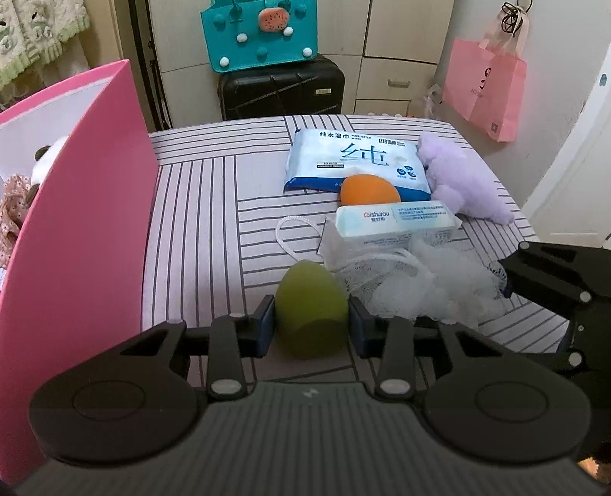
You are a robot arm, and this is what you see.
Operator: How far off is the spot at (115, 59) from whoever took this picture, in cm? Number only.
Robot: 69.6
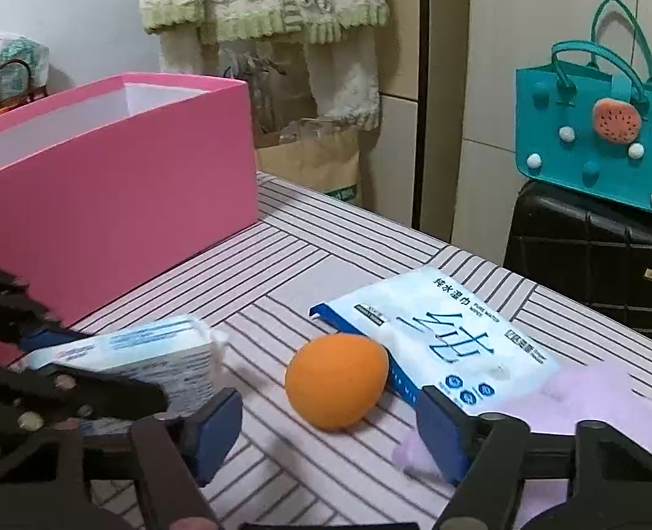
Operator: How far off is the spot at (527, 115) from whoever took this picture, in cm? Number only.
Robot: 68.6
